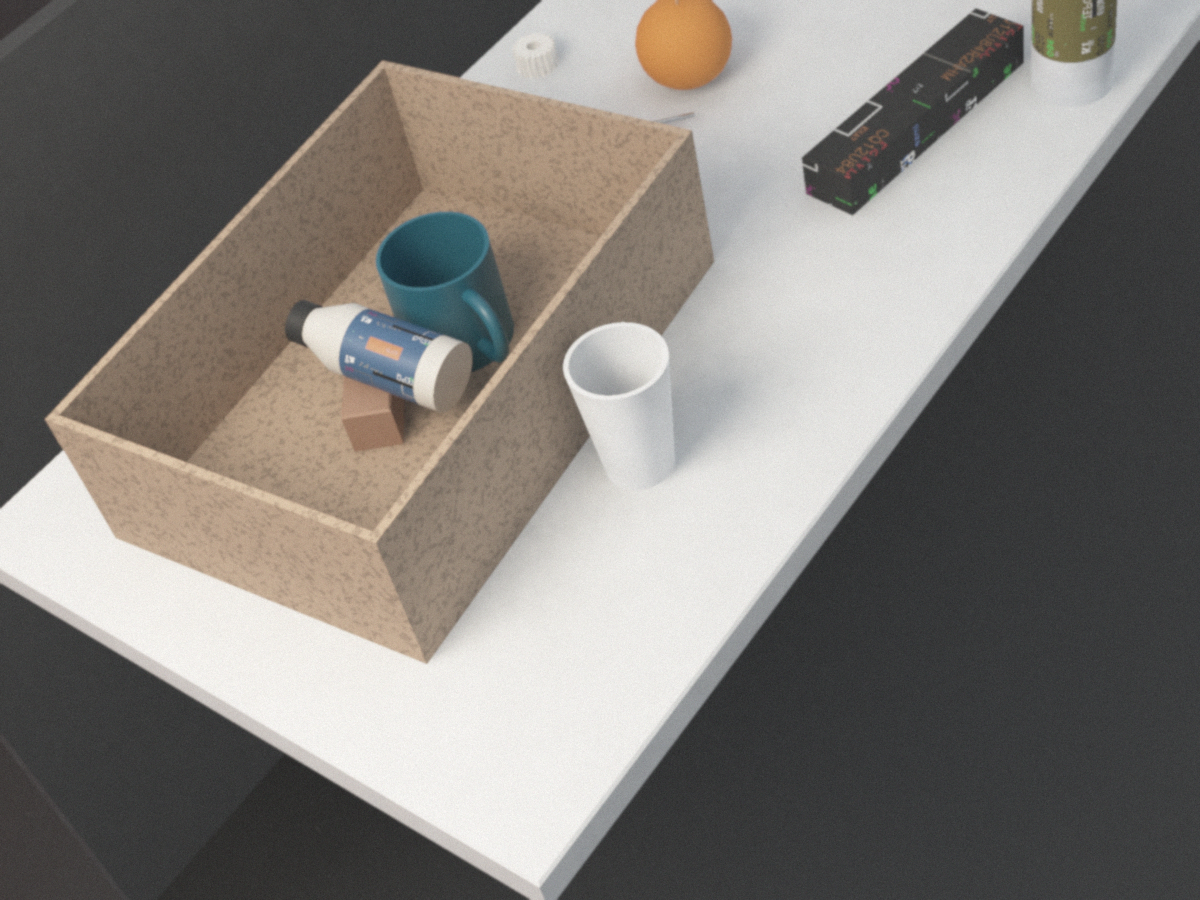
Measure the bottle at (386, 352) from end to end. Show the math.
Actual span ≈ 13.1 cm
Edges: (287, 316), (466, 382)
Span in pixels = √((466 - 287)² + (382 - 316)²) = 191 px
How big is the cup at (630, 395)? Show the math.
Actual span ≈ 10.7 cm
Edges: (601, 326), (665, 477)
Span in pixels = √((665 - 601)² + (477 - 326)²) = 164 px
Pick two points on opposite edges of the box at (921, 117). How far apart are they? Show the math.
Actual span ≈ 5.5 cm
Edges: (890, 81), (939, 137)
Span in pixels = √((939 - 890)² + (137 - 81)²) = 74 px
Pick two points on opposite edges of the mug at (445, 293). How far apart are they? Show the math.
Actual span ≈ 7.7 cm
Edges: (392, 311), (499, 276)
Span in pixels = √((499 - 392)² + (311 - 276)²) = 113 px
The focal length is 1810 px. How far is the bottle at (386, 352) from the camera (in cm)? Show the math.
Depth = focal length × actual span / span in pixels = 1810 × 13.1 / 191 = 124.1 cm
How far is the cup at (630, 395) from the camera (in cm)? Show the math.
Depth = focal length × actual span / span in pixels = 1810 × 10.7 / 164 = 118.1 cm
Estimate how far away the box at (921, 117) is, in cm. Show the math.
Depth = focal length × actual span / span in pixels = 1810 × 5.5 / 74 = 134.5 cm
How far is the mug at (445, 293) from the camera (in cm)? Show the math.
Depth = focal length × actual span / span in pixels = 1810 × 7.7 / 113 = 123.3 cm
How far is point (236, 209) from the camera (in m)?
1.611
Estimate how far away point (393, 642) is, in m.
1.110
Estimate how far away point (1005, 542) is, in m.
1.979
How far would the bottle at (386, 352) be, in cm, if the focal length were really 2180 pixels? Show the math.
Depth = focal length × actual span / span in pixels = 2180 × 13.1 / 191 = 149.5 cm
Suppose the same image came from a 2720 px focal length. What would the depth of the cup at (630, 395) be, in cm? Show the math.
Depth = focal length × actual span / span in pixels = 2720 × 10.7 / 164 = 177.5 cm
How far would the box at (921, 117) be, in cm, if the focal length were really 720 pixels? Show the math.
Depth = focal length × actual span / span in pixels = 720 × 5.5 / 74 = 53.5 cm
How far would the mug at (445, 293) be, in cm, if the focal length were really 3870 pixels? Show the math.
Depth = focal length × actual span / span in pixels = 3870 × 7.7 / 113 = 263.7 cm
